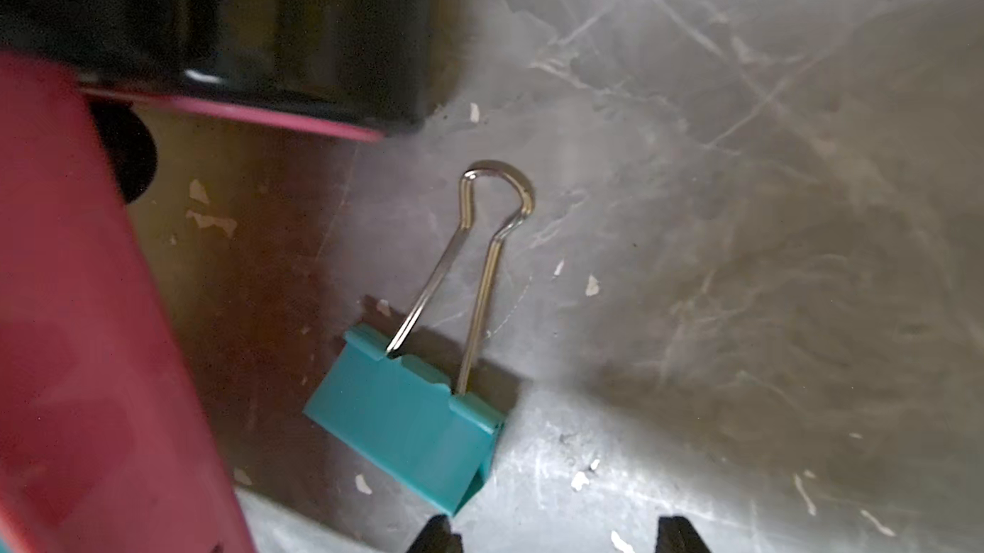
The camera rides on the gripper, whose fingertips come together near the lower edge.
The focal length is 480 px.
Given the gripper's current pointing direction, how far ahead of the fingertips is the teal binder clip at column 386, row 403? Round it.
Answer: 0.04 m.
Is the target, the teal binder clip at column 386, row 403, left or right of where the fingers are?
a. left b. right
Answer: a.
